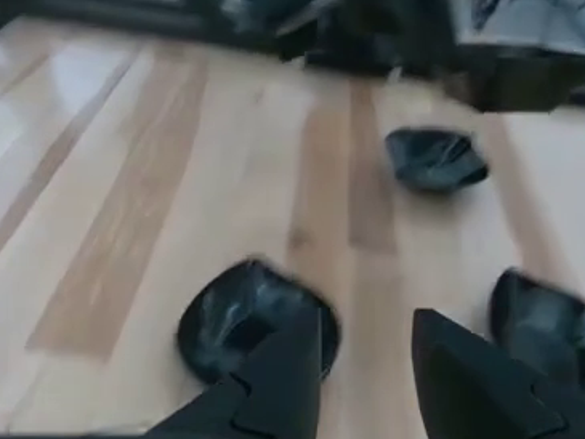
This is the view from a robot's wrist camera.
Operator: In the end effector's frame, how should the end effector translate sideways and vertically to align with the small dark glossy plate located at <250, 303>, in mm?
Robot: 49 left; 85 down
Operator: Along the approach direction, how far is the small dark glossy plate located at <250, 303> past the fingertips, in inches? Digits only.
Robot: 6.9
